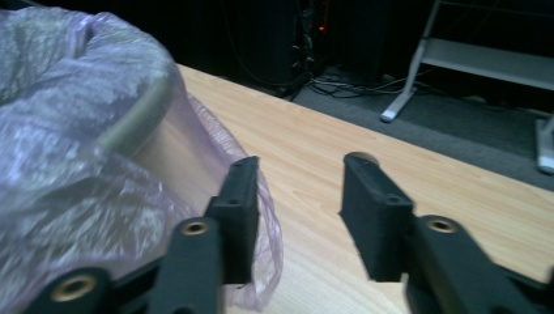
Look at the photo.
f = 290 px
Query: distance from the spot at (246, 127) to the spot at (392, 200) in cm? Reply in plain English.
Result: That's roughly 39.5 centimeters.
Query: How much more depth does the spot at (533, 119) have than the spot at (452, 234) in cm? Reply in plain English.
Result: Close to 162.6 centimeters.
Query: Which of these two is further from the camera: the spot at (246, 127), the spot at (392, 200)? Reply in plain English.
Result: I'd go with the spot at (246, 127).
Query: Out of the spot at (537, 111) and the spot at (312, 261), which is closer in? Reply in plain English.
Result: The closer one is the spot at (312, 261).
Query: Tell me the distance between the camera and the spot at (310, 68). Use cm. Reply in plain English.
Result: The camera is 196.1 centimeters from the spot at (310, 68).
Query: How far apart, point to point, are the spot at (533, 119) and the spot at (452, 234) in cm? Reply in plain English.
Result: 222.6 centimeters
